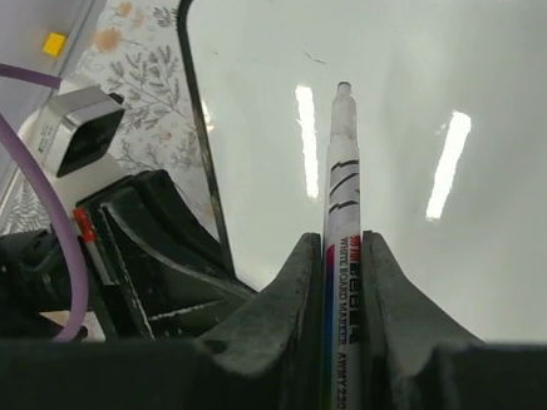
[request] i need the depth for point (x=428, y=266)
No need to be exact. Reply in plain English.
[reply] From the lens, point (x=428, y=266) is about 27cm away.
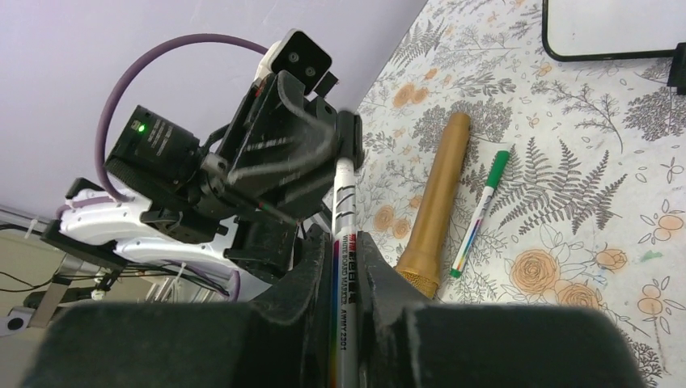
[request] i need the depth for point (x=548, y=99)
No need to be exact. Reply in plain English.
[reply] From the lens, point (x=548, y=99) is about 36cm away.
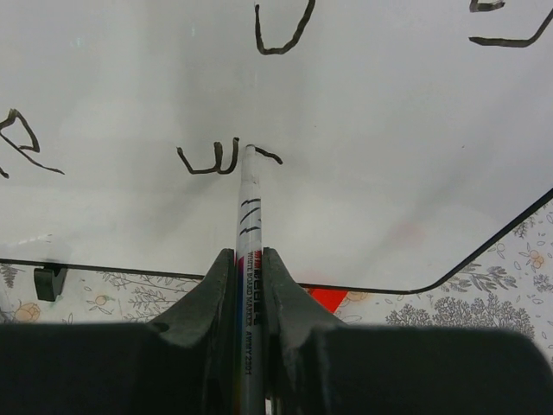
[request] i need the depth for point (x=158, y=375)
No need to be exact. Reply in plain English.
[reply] From the lens, point (x=158, y=375) is about 3cm away.
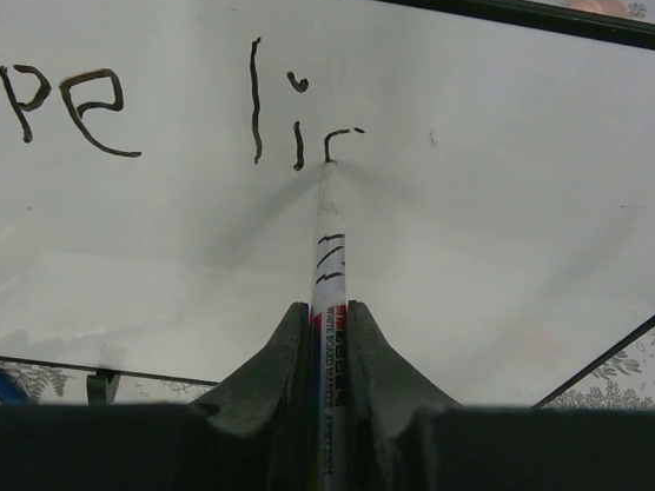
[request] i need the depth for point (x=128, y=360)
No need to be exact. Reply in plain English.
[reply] From the lens, point (x=128, y=360) is about 34cm away.
